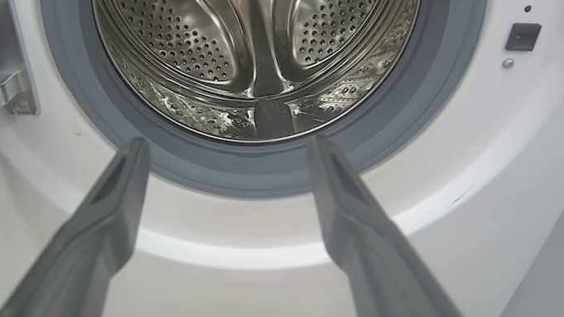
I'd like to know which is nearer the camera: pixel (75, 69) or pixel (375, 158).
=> pixel (75, 69)
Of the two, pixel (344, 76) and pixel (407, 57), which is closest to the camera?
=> pixel (407, 57)
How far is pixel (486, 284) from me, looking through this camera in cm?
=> 49.4
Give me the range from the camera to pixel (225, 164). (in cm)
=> 41.3
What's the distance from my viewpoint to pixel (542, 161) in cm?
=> 39.1
